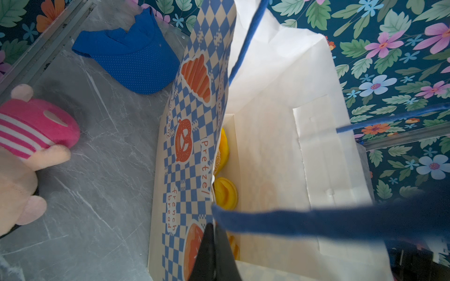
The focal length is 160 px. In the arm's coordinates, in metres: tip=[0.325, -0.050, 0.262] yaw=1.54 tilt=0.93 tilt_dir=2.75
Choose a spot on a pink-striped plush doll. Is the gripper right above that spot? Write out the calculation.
Pink-striped plush doll: at (39, 131)
Going straight down, the gripper lands at: (190, 224)
Offset right in the image ≈ -0.179 m
Offset up in the image ≈ 0.105 m
Image right, in the arm's axes = (cos(yaw), sin(yaw)) = (cos(1.54), sin(1.54)) = (0.031, 1.000)
Image up, in the arm's axes = (-sin(yaw), cos(yaw)) = (-1.000, 0.031)
Move = offset right * image right + offset up * image up = -0.179 * (0.031, 1.000) + 0.105 * (-1.000, 0.031) = (-0.111, -0.176) m
Target = tip + move = (0.325, -0.050) + (-0.111, -0.176) = (0.214, -0.226) m
Length of the move = sqrt((-0.111)^2 + (-0.176)^2) = 0.208 m
Lined up (within 0.02 m)? 0.208 >= 0.02, so no
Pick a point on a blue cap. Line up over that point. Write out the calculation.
Blue cap: at (136, 56)
Going straight down, the gripper lands at: (190, 224)
Offset right in the image ≈ -0.092 m
Offset up in the image ≈ 0.299 m
Image right, in the arm's axes = (cos(yaw), sin(yaw)) = (cos(1.54), sin(1.54)) = (0.031, 1.000)
Image up, in the arm's axes = (-sin(yaw), cos(yaw)) = (-1.000, 0.031)
Move = offset right * image right + offset up * image up = -0.092 * (0.031, 1.000) + 0.299 * (-1.000, 0.031) = (-0.302, -0.083) m
Target = tip + move = (0.325, -0.050) + (-0.302, -0.083) = (0.023, -0.133) m
Length of the move = sqrt((-0.302)^2 + (-0.083)^2) = 0.313 m
Lined up before the move (within 0.02 m)? 0.313 >= 0.02, so no
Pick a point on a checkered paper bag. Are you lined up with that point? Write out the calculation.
Checkered paper bag: at (282, 100)
Going straight down, the gripper lands at: (190, 224)
Offset right in the image ≈ 0.114 m
Offset up in the image ≈ 0.142 m
Image right, in the arm's axes = (cos(yaw), sin(yaw)) = (cos(1.54), sin(1.54)) = (0.031, 1.000)
Image up, in the arm's axes = (-sin(yaw), cos(yaw)) = (-1.000, 0.031)
Move = offset right * image right + offset up * image up = 0.114 * (0.031, 1.000) + 0.142 * (-1.000, 0.031) = (-0.138, 0.118) m
Target = tip + move = (0.325, -0.050) + (-0.138, 0.118) = (0.187, 0.068) m
Length of the move = sqrt((-0.138)^2 + 0.118^2) = 0.182 m
Lined up (within 0.02 m)? 0.182 >= 0.02, so no
